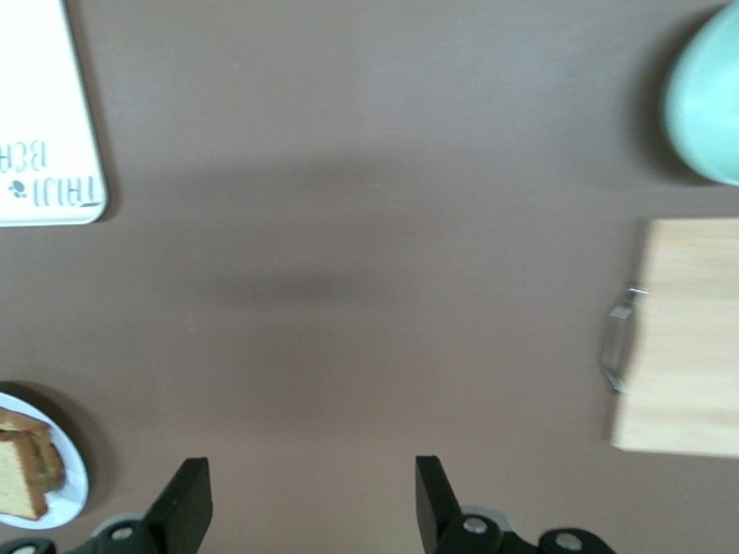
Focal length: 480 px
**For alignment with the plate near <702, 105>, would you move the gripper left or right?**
right

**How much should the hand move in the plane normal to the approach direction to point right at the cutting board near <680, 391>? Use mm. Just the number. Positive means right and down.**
336, 62

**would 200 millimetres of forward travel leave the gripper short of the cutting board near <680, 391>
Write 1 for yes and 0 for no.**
1

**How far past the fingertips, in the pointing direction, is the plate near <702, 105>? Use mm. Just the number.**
229

